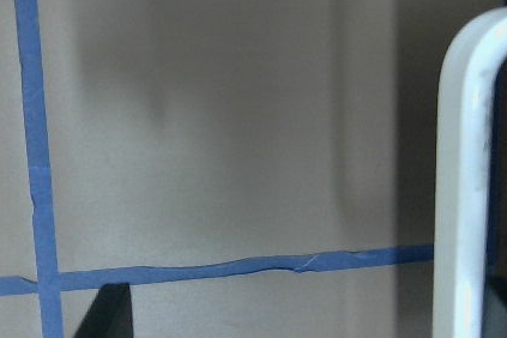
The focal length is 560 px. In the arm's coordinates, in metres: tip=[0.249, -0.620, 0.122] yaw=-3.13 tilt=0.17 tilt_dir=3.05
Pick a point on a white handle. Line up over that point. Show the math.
White handle: pixel (464, 164)
Spot straight below the gripper: (240, 175)
Error right in the image ≈ 0.038 m
Error up in the image ≈ 0.042 m
Image right, in the arm's axes = (cos(yaw), sin(yaw)) = (cos(-3.13), sin(-3.13)) = (-1.000, -0.012)
Image up, in the arm's axes = (-sin(yaw), cos(yaw)) = (0.012, -1.000)
Move = error right · image right + error up · image up = 0.038 · (-1.000, -0.012) + 0.042 · (0.012, -1.000) = (-0.037, -0.042) m
Target = tip + move = (0.249, -0.620) + (-0.037, -0.042) = (0.212, -0.662) m
Length of the move = √((-0.037)² + (-0.042)²) = 0.056 m
Already lined up (within 0.02 m)? 0.056 ≥ 0.02, so no
